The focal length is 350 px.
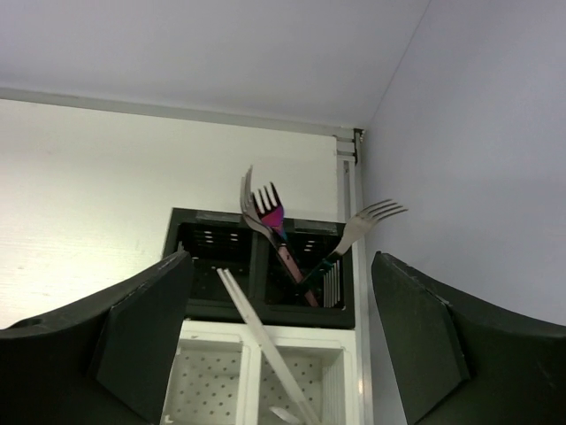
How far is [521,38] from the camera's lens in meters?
0.26

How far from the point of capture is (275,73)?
0.52m

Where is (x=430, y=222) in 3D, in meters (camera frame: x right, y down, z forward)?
(0.161, 0.013, 0.373)

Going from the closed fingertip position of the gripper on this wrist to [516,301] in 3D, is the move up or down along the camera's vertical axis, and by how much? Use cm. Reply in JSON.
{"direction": "down", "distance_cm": 4.3}

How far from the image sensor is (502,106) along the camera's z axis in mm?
277

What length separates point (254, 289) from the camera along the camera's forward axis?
12.86 inches

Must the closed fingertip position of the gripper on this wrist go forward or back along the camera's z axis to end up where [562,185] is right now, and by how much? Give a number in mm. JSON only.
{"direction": "forward", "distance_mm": 67}

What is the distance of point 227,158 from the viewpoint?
545 millimetres

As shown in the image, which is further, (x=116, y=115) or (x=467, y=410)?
(x=116, y=115)

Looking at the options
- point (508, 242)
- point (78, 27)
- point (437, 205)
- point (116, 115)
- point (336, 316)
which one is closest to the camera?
point (508, 242)

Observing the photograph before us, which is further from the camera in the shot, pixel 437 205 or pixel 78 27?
pixel 78 27

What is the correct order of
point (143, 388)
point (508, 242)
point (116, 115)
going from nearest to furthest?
point (143, 388)
point (508, 242)
point (116, 115)

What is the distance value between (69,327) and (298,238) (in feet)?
1.00

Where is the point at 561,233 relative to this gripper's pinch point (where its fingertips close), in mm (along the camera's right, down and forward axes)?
(175, -7, 66)

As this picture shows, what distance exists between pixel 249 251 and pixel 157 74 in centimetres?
32.2

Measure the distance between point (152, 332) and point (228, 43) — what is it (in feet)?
1.50

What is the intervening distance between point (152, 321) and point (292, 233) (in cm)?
25.7

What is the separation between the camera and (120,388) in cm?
8.6

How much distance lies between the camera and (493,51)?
0.29 metres

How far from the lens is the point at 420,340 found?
0.313 feet

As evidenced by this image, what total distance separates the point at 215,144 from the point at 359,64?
0.25m

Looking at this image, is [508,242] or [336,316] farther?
[336,316]

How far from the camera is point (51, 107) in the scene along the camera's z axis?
0.55m

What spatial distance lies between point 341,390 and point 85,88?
576 mm

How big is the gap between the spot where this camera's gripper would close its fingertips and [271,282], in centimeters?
23.8

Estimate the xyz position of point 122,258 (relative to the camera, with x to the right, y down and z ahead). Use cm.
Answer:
(-20.7, 6.3, 45.6)

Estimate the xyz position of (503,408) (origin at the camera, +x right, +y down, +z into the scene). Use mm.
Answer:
(41, 36, 63)
